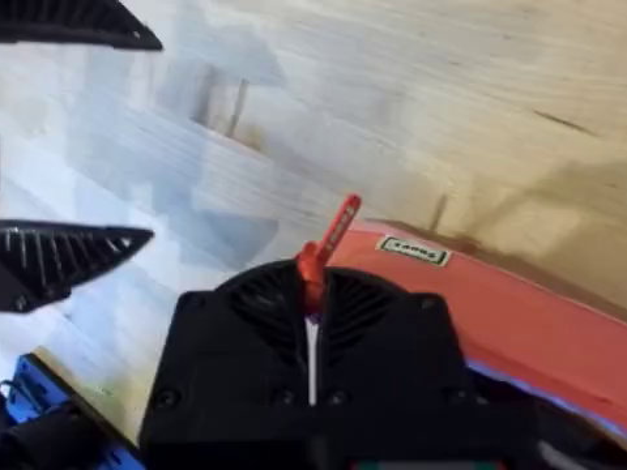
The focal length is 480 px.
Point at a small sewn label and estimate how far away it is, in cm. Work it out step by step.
Position in the image: (393, 243)
Edge pixels: (380, 241), (448, 259)
Apparent size = √((448 - 380)² + (259 - 241)²) = 70 px
True size ≈ 3.6 cm
Depth = focal length · true size / apparent size = 480 · 3.6 / 70 = 24.7 cm
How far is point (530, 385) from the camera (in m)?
0.20
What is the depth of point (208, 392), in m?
0.11
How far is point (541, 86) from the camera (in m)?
0.27
